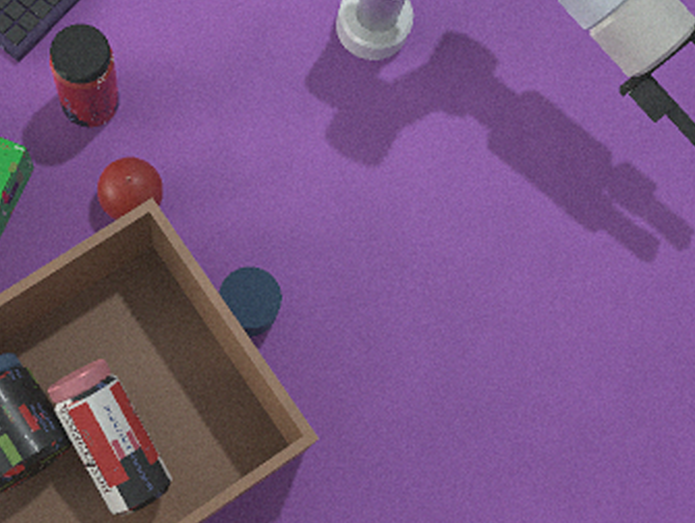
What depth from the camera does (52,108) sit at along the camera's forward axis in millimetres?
1159

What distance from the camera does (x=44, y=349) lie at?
1.094m

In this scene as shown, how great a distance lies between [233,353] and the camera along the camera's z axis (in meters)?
1.078

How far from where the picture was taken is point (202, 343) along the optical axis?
111.7 cm

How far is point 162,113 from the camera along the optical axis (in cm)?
117.4

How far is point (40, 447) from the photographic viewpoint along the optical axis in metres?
0.989
